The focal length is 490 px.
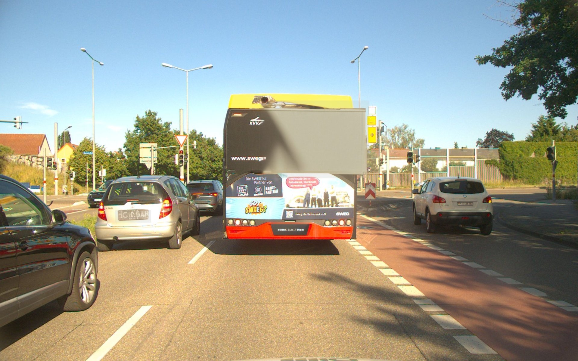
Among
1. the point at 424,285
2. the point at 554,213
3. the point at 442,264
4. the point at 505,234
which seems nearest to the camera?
the point at 424,285

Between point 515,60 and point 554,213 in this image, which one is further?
point 554,213

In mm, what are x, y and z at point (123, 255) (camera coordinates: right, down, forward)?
(-3536, 1539, 10104)

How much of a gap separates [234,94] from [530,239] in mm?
8637

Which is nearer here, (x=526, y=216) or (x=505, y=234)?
(x=505, y=234)

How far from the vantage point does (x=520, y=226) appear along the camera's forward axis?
15.0m

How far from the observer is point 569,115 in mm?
17232

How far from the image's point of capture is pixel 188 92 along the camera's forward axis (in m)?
32.9

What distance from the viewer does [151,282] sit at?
24.0 ft

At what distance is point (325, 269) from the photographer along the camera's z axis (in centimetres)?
828

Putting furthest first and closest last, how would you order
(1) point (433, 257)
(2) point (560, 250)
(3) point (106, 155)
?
(3) point (106, 155) > (2) point (560, 250) > (1) point (433, 257)

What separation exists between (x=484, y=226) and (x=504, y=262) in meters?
4.85

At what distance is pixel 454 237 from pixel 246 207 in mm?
6481

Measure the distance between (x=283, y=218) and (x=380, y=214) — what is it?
12.3m

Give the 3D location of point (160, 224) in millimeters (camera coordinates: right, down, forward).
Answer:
(-2807, 939, 10236)

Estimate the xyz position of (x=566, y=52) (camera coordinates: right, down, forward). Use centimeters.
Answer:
(698, -305, 1245)

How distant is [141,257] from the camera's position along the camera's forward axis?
32.2ft

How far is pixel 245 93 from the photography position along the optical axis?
9137mm

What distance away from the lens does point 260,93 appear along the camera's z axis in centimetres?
918

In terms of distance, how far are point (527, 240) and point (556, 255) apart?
2361mm

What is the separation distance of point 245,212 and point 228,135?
55.8 inches

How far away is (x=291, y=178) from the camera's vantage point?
9426 mm

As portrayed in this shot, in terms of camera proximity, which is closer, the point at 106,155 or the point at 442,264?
the point at 442,264
